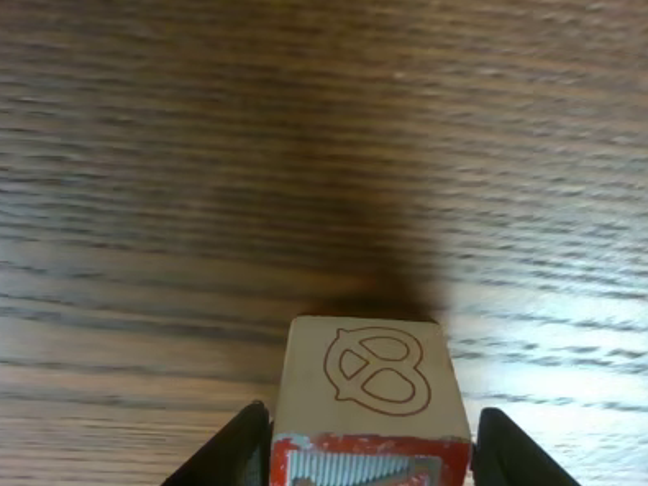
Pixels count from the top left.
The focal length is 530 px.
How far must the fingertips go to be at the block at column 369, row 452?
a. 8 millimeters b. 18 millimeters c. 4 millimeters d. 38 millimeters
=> b
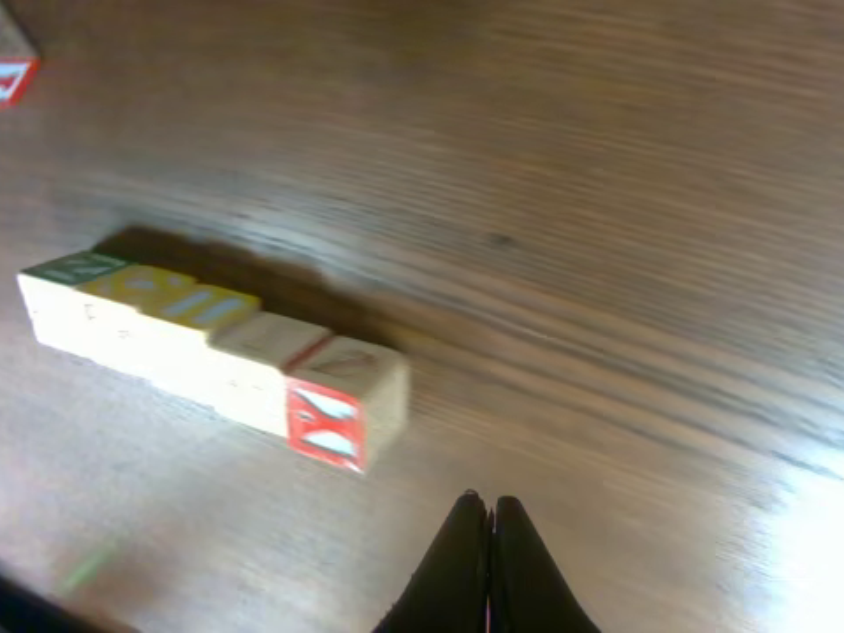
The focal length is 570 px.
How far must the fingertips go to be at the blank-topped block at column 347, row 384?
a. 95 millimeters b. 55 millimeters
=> a
